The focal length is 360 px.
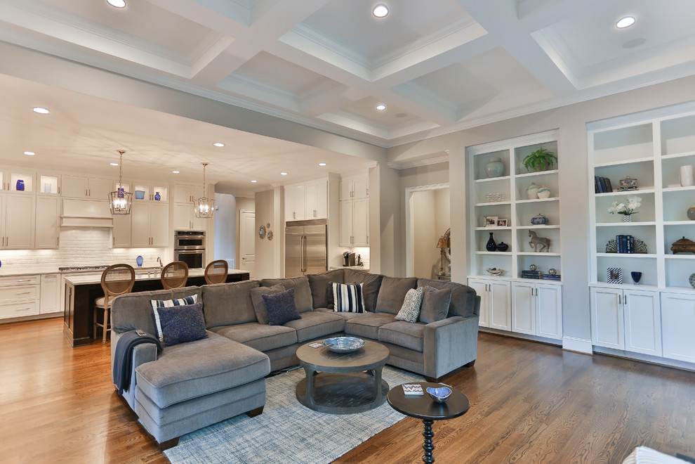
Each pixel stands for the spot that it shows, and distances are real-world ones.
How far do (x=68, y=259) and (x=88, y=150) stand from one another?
9.11 ft

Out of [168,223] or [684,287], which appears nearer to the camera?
[684,287]

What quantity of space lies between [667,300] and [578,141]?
6.51ft

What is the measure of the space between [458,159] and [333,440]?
14.2 feet

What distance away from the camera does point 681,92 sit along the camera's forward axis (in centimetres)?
377

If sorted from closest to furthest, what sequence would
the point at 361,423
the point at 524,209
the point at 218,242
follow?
the point at 361,423
the point at 524,209
the point at 218,242

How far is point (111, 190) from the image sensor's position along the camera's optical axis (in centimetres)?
711

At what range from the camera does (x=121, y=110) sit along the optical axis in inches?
147

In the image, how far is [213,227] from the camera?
27.2ft

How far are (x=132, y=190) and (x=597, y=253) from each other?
317 inches

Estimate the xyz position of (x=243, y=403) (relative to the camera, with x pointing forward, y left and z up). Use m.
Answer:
(2.76, 0.79, -1.31)

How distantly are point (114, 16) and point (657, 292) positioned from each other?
230 inches

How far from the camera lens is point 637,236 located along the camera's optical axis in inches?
170

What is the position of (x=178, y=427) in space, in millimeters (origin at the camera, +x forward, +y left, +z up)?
(2434, 1132, -1311)

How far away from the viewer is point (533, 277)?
16.3ft

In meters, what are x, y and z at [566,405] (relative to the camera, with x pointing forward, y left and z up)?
(3.02, -1.83, -1.44)

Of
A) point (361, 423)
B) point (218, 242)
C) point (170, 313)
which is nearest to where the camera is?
point (361, 423)

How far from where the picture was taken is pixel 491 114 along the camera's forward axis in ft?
16.6

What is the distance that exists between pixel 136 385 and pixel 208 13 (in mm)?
2821

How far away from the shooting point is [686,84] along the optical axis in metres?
3.74

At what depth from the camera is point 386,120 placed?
570cm

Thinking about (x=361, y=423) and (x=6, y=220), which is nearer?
(x=361, y=423)
